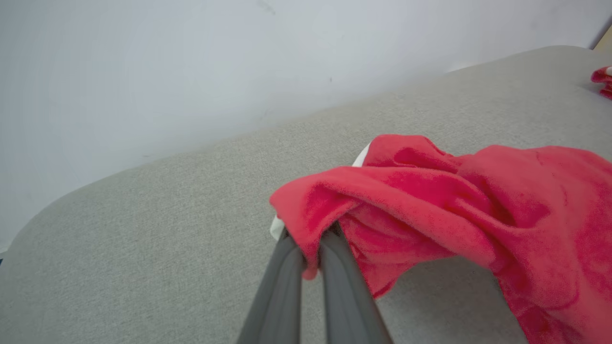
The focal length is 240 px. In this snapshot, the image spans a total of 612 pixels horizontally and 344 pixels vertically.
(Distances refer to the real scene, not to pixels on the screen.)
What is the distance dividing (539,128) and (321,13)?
41.2 cm

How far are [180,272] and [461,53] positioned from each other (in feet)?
2.831

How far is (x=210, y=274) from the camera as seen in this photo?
18.6 cm

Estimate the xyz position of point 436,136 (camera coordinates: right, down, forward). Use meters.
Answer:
(0.151, -0.035, 0.267)

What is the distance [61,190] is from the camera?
1.705ft

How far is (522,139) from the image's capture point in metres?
0.250

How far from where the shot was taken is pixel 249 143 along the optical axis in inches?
12.15

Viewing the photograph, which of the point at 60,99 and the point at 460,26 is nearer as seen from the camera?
the point at 60,99

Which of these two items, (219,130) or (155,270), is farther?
(219,130)

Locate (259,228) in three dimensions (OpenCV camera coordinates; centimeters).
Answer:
(-4.1, 5.5, 21.0)

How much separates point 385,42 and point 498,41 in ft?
1.454

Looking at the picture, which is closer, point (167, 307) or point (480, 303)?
point (480, 303)

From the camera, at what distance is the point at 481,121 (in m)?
0.280

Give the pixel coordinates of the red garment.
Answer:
(430, 191)

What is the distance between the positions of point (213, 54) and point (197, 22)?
0.059m

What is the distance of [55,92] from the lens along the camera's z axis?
0.390 meters

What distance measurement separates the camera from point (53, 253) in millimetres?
230

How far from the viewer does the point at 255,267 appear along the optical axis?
0.185 metres
